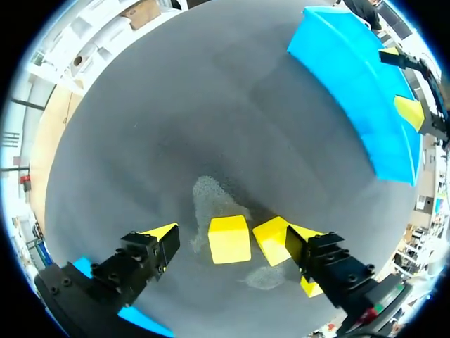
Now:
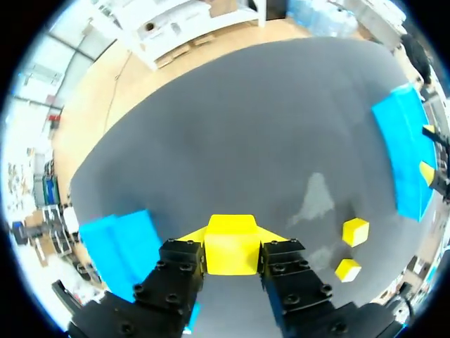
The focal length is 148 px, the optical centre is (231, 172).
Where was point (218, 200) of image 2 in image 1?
[114, 238]
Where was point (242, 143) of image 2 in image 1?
[108, 173]
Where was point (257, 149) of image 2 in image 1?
[121, 174]
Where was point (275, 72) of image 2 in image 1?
[132, 71]
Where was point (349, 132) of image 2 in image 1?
[247, 94]
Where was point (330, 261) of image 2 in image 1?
[284, 276]
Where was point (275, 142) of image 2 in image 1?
[135, 157]
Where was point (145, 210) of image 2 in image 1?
[84, 256]
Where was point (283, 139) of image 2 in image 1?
[142, 150]
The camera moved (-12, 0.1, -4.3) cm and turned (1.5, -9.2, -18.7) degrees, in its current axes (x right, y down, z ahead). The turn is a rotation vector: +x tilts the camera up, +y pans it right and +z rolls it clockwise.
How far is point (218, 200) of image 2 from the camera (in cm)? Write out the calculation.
In image 1: (114, 238)
Lens distortion: too large to triangulate
Estimated depth ≈ 18.5 cm
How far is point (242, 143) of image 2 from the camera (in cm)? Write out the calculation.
In image 1: (108, 173)
Lens distortion: too large to triangulate
Estimated depth ≈ 18.2 cm
